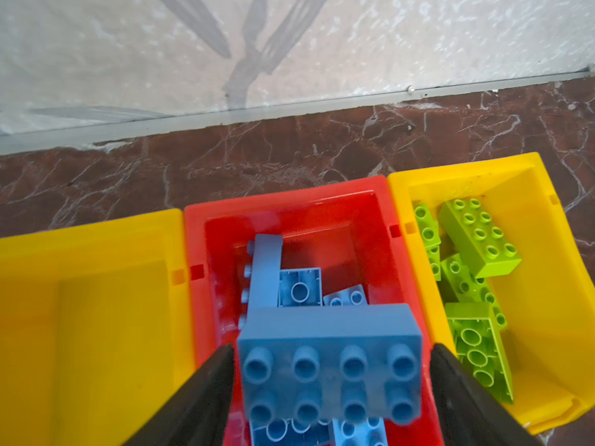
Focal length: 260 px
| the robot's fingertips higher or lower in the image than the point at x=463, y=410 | higher |
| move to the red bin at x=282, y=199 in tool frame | left by 2.8 centimeters / up by 2.4 centimeters / forward by 7.7 centimeters |
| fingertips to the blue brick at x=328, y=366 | 1.5 centimeters |
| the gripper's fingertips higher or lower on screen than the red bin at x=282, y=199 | lower |
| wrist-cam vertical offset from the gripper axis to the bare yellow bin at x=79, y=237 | up by 1.7 centimeters |
